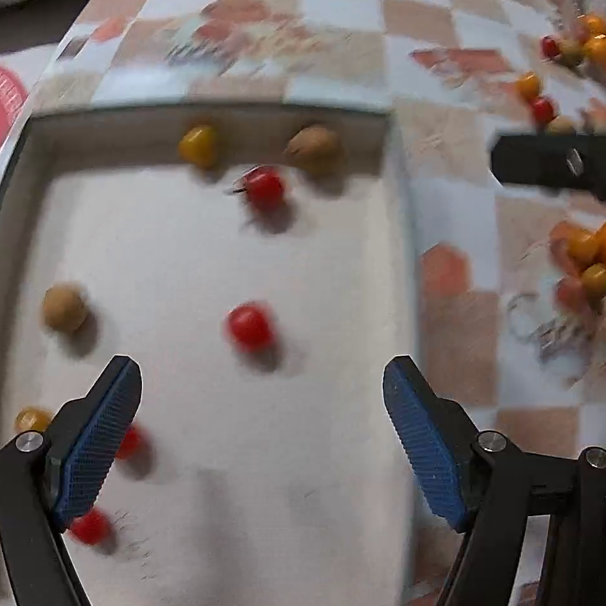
> If a hook dragged the yellow tomato at (x=198, y=143) horizontally until it reached the nearer side edge of the picture, would it move left or right?
left
> When adding a border on one side to centre the shallow white box at (x=399, y=228), which side is left without a border, left or right?
left
> If you stood where the camera is, facing the same way, which way, right or left, would you turn your head to look straight at the shallow white box at (x=399, y=228)?
right
